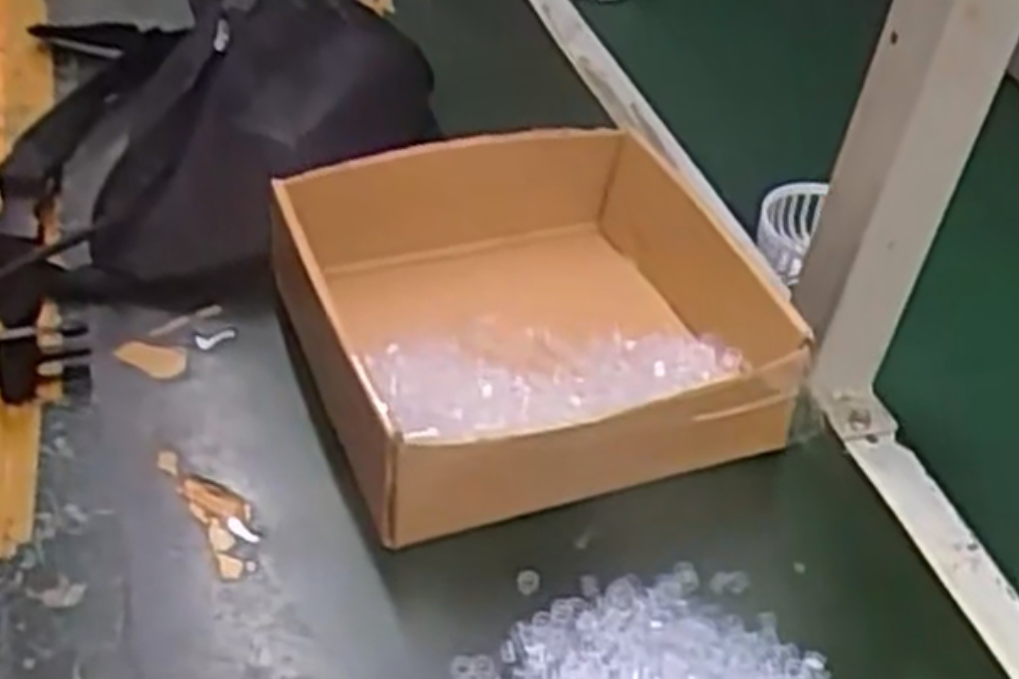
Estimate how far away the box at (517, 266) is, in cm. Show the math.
Endpoints: (337, 438), (801, 318)
Physical size ≈ 23.9 cm
Apparent size = sqrt((801 - 337)^2 + (438 - 318)^2) = 479 px
Focal length ≈ 1240 px
Depth = focal length * physical size / apparent size = 1240 * 23.9 / 479 = 61.9 cm
